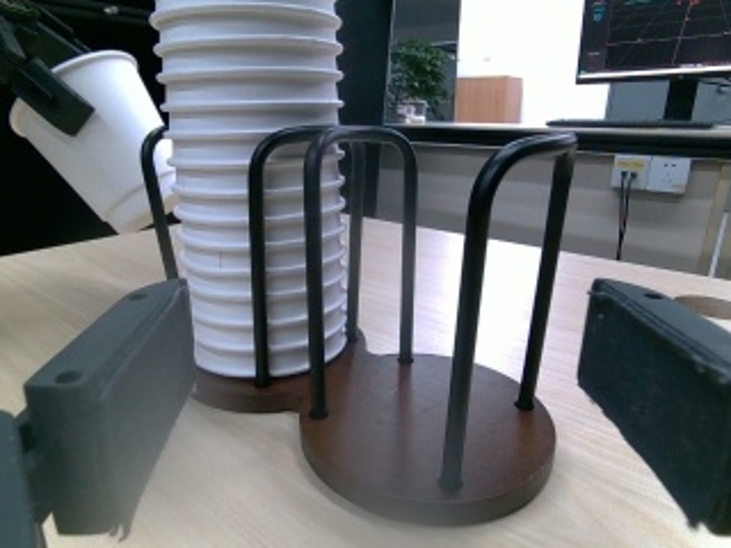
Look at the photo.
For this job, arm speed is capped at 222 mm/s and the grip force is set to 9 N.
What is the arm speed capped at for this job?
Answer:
222 mm/s
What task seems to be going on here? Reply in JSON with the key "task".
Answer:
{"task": "handling white cups at a two-section cup holder, with one cup held apart from the stack"}
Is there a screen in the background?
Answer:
Yes, part of a screen is visible at the upper right.
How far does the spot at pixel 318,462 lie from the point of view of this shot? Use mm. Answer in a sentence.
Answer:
Measured from the camera, the spot at pixel 318,462 is 189 millimetres away.
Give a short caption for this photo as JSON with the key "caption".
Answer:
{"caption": "A stack of white cups in a black wire holder with a brown base, on a light wooden table"}
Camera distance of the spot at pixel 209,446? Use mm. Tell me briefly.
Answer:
The spot at pixel 209,446 sits 211 millimetres from the camera.
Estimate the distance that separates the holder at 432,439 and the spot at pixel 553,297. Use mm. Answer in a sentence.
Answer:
Taking depth into account, the holder at 432,439 and the spot at pixel 553,297 are 226 millimetres apart.
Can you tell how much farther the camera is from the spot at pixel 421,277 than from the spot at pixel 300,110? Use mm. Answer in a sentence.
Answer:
The distance from the camera to the spot at pixel 421,277 exceeds that to the spot at pixel 300,110 by 218 millimetres.
